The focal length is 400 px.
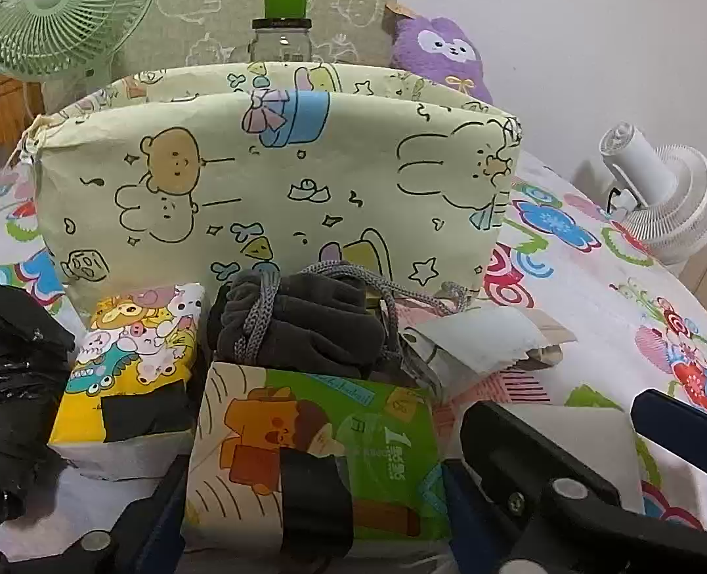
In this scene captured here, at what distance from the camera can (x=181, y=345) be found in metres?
0.128

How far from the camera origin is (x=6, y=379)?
101 mm

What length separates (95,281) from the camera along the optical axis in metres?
0.140

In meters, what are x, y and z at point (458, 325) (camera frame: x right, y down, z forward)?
(0.038, 0.013, 0.143)

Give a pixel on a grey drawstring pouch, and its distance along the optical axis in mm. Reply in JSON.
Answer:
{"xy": [305, 318], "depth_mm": 133}

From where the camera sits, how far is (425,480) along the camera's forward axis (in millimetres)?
98

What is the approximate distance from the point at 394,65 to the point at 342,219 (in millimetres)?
483

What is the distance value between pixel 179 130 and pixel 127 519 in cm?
11.3

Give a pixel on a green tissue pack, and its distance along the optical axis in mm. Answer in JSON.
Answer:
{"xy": [344, 443], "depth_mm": 101}

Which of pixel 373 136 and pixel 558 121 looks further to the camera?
pixel 558 121

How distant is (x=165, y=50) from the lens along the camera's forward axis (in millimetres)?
486

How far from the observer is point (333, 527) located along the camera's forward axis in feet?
0.271

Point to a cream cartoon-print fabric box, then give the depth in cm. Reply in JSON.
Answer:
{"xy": [279, 174], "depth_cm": 13.8}

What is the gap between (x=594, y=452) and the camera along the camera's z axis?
10.6 cm

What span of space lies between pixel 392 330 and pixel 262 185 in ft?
0.226

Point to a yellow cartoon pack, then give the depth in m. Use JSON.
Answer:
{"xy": [134, 370], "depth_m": 0.116}

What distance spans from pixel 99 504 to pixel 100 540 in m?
0.056

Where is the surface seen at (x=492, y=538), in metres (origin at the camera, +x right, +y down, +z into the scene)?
(0.030, 0.049, 0.067)

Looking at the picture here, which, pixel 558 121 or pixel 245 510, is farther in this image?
pixel 558 121

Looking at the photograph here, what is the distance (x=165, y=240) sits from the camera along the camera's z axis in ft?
0.454

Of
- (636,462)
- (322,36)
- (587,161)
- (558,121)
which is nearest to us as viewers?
(636,462)
